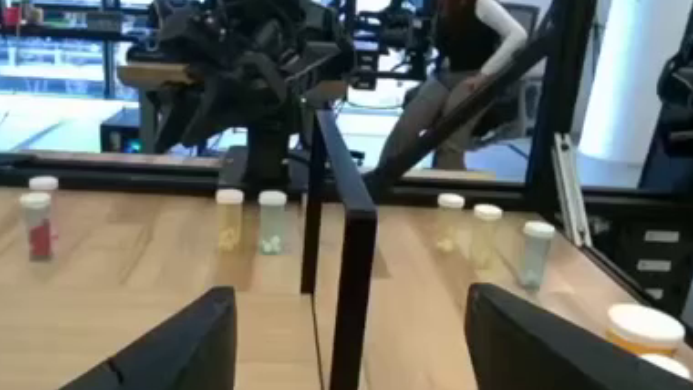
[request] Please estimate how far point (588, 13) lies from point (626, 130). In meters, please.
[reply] 2.927 meters
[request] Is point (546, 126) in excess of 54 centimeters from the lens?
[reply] yes
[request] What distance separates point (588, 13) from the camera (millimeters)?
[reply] 741 millimeters
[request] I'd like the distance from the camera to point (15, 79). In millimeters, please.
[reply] 3383 millimeters
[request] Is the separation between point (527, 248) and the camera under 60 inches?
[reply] yes
